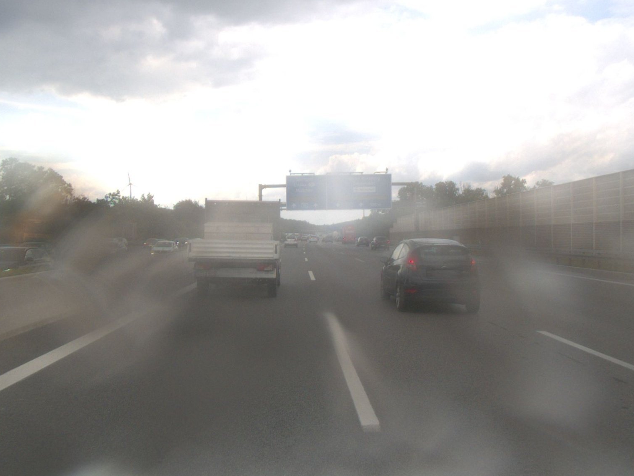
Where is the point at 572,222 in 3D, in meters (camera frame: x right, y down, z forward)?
(19.49, -1.10, 52.12)

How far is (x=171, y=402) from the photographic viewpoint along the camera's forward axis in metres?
6.16

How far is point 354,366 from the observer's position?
8.10 metres

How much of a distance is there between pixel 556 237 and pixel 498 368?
5028 centimetres

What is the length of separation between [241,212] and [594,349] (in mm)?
9180

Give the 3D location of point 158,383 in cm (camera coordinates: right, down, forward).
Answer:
(-166, 145, 705)

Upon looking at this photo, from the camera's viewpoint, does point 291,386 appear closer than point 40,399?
No

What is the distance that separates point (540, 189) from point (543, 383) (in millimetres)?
55013

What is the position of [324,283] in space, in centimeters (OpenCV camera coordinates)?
(26, 142, 2222)

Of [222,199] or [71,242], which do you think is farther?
[71,242]

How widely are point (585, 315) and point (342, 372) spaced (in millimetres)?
8012

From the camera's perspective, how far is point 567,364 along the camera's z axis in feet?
27.9

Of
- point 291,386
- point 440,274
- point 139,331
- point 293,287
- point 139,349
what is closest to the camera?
point 291,386

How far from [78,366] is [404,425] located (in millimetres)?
4187

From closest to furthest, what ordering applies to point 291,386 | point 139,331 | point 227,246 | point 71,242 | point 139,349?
point 291,386
point 139,349
point 139,331
point 227,246
point 71,242

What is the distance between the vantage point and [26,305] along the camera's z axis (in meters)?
10.8

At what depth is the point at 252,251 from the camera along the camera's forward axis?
45.3 feet

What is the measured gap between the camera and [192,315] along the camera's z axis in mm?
13103

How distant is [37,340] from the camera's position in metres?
9.80

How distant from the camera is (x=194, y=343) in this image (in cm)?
964

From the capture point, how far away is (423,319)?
12.1 m

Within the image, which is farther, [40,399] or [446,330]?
[446,330]

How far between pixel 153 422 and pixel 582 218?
1958 inches
